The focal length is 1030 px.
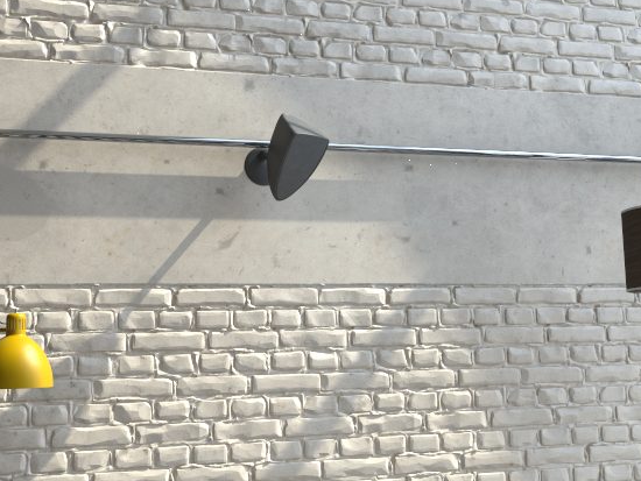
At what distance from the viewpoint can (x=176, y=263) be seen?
362cm

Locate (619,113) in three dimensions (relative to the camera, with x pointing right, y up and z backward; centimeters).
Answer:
(124, 53, -429)

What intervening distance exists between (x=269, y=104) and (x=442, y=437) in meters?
1.39

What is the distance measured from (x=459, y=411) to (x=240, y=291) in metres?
0.96

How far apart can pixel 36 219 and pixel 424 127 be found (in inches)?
59.3

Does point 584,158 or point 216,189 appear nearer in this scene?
point 216,189

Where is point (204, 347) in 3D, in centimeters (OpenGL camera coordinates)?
(-41, -37, -363)

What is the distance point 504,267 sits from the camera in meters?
4.04

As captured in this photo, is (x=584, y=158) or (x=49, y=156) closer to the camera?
(x=49, y=156)

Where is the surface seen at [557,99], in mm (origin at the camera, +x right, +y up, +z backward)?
(965, 575, -4200)

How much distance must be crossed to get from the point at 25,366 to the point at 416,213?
1.74 m

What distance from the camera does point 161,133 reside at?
12.0 feet

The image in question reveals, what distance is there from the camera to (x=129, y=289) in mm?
3565

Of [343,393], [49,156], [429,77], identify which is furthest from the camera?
[429,77]

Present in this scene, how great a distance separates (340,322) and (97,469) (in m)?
1.00

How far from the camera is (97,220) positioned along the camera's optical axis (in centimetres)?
355

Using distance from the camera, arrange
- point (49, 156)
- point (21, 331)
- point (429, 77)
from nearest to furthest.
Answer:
point (21, 331)
point (49, 156)
point (429, 77)

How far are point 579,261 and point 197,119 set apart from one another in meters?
1.63

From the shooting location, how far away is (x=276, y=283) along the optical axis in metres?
3.74

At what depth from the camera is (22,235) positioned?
3464 millimetres

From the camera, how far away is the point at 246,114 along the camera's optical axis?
12.4 feet

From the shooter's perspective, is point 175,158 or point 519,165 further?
point 519,165

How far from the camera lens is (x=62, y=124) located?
3.55 metres
